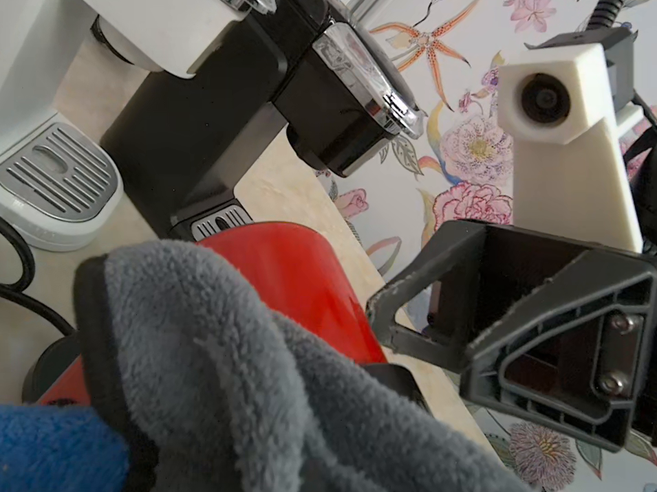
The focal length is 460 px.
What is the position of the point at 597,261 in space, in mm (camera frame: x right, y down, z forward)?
(94, 4, 180)

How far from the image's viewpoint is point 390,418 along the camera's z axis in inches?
3.50

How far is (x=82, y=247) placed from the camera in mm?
331

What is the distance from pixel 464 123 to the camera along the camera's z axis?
77.9 centimetres

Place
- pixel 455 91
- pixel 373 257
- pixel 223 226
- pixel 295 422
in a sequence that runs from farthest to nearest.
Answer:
pixel 373 257 > pixel 455 91 > pixel 223 226 > pixel 295 422

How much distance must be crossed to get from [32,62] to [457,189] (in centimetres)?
65.5

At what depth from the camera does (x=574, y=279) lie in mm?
173

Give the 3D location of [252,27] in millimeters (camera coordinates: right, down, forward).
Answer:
(-60, -160, 343)

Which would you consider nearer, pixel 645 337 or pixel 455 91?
pixel 645 337

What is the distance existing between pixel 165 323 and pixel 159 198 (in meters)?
0.334

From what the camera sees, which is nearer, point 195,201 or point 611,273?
point 611,273

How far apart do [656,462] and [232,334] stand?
30.45 inches

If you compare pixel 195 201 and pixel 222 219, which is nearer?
pixel 195 201

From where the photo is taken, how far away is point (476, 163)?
0.773 meters

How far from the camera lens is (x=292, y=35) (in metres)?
0.342

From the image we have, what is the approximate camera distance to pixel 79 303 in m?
0.093

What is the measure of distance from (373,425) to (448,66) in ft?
2.595

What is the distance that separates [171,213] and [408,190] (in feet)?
1.676

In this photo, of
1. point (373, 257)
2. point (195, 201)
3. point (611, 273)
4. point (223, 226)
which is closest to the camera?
point (611, 273)

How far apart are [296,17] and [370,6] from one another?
56.9 centimetres

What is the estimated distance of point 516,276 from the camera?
215 mm

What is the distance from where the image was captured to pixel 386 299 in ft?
0.597

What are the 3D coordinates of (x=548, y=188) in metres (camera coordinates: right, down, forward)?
(0.093, -0.024, 0.211)
